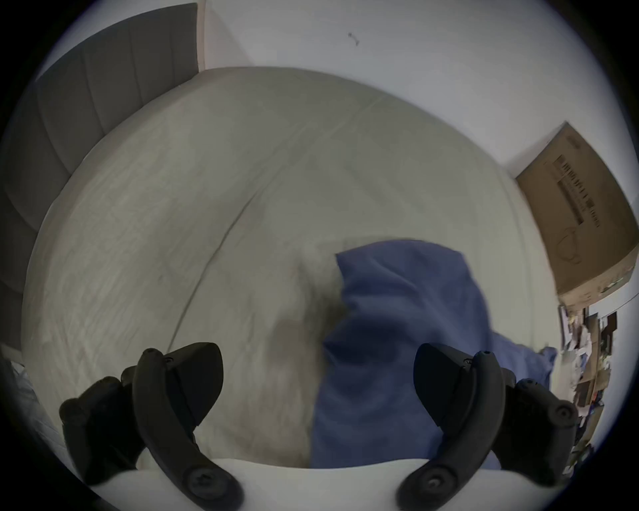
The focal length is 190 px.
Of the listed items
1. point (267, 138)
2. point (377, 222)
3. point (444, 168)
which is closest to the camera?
point (377, 222)

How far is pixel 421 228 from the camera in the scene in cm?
19.0

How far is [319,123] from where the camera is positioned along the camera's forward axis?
248mm

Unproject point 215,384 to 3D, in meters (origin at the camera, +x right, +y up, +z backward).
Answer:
(-0.052, -0.064, -0.071)

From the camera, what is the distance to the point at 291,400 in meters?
0.102

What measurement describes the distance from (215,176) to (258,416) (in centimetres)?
21.7

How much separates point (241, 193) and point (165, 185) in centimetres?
9.7

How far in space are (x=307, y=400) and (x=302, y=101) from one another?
1.424 ft

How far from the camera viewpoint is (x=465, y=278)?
0.178m

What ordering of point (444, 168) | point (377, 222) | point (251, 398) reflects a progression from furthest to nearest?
point (444, 168)
point (377, 222)
point (251, 398)

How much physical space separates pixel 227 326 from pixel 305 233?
0.315 feet

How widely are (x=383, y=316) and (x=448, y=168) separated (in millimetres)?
327

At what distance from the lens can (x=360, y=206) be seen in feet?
0.604

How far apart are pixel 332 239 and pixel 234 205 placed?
0.094 m

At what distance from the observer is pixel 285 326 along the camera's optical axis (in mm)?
124

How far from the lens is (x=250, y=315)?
0.122 m

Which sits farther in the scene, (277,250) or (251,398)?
(277,250)

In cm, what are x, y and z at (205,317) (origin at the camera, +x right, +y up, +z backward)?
(-8.2, -4.4, -11.5)

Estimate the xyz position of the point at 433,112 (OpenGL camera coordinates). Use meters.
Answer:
(0.413, 0.524, -0.476)

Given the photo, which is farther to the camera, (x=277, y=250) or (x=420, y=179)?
(x=420, y=179)

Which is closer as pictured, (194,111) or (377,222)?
(377,222)

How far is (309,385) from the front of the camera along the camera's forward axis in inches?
4.30

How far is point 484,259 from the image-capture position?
0.648 feet
